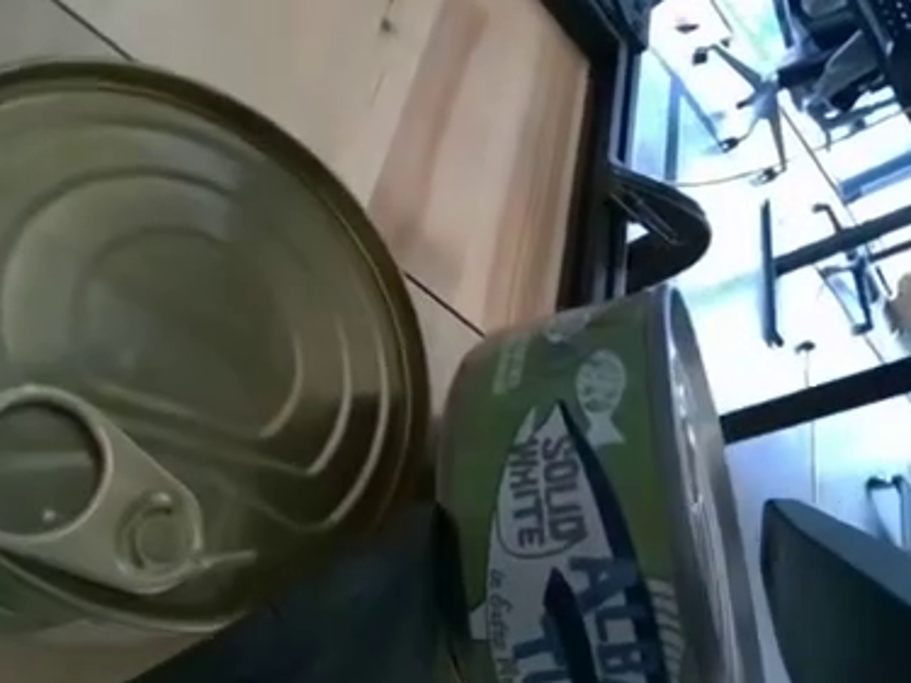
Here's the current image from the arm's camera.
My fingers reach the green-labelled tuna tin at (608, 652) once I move 0.002m left, 0.012m down and 0.011m back.
